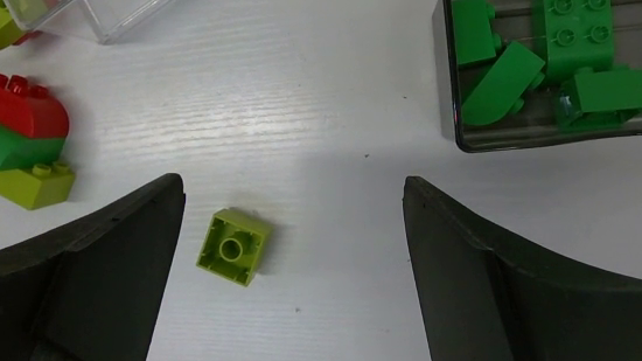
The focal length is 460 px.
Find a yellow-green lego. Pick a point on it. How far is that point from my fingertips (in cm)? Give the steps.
Where the fingertips would meet: at (291, 186), depth: about 14.9 cm
Yellow-green lego: at (43, 186), depth: about 26.1 cm
Ahead = object depth - fingertip depth = 26.1 - 14.9 = 11.2 cm
Right of the fingertips: about -14.7 cm
Down from the fingertips: about 1.5 cm
Distance = sqrt(ahead^2 + right^2 + down^2) = sqrt(11.2^2 + (-14.7)^2 + 1.5^2) = 18.5 cm
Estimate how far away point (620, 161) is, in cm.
24.5
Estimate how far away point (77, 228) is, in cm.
9.6
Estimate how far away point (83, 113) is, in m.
0.288
